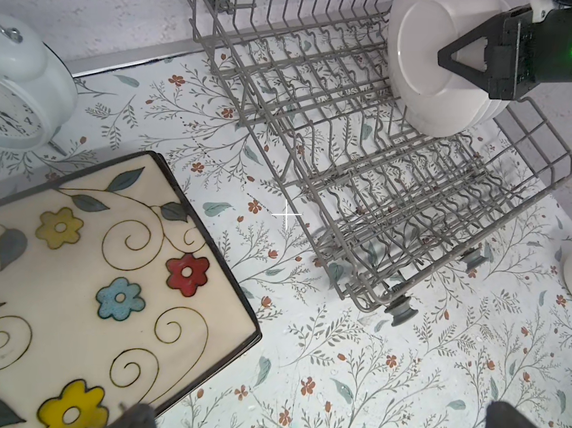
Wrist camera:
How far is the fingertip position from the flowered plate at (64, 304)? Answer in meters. 0.289 metres
